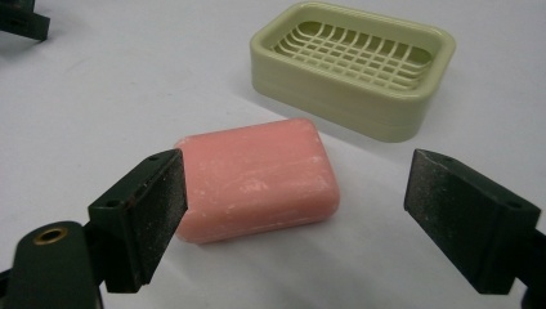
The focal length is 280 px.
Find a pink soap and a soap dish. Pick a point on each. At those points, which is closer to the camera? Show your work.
Pink soap: pixel (258, 177), depth ~ 12.9 cm
Soap dish: pixel (353, 68), depth ~ 19.5 cm
Comparison: 12.9 < 19.5
Answer: pink soap
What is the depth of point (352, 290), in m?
0.12
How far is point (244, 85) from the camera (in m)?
0.21
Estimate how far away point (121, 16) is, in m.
0.30
